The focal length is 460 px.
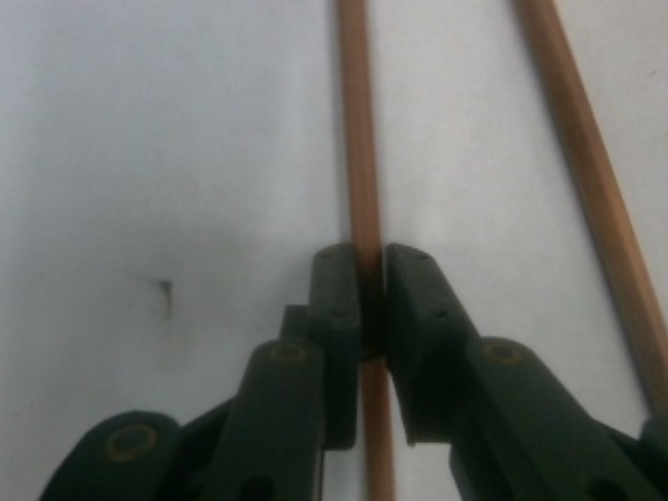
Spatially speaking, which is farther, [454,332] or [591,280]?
[591,280]

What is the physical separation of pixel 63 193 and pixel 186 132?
0.032 m

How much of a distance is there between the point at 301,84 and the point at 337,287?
0.049m

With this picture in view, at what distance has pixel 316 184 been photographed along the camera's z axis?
0.346 ft

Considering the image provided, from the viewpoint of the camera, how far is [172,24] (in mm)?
97

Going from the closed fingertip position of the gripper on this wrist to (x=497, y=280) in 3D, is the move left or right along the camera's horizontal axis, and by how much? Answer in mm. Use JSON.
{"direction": "right", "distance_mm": 33}

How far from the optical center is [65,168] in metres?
0.101

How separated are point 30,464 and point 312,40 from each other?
126mm

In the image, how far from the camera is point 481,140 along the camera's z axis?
10.6 centimetres

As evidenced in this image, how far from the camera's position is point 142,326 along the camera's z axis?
0.360 ft

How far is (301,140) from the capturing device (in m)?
0.103

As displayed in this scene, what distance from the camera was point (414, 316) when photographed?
0.074m

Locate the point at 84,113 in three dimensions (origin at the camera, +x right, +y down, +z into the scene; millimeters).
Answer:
(-55, -30, 99)

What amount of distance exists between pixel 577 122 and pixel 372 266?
60mm

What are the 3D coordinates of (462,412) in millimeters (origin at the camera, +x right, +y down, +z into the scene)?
(20, 25, 70)

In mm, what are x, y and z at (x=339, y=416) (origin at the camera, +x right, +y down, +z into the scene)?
(1, 27, 74)

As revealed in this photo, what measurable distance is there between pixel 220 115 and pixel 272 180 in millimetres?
18

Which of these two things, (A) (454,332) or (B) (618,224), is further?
(B) (618,224)

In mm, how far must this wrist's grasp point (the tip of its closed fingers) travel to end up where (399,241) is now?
13

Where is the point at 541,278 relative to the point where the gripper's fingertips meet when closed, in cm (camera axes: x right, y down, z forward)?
(4.4, 0.0, 0.1)

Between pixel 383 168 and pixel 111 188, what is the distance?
0.205 ft

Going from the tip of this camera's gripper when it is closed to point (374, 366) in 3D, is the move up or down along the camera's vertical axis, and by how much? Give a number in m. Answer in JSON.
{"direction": "down", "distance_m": 0.018}

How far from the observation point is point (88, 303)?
0.108 metres

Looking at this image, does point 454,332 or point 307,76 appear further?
point 307,76

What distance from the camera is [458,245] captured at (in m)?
0.111
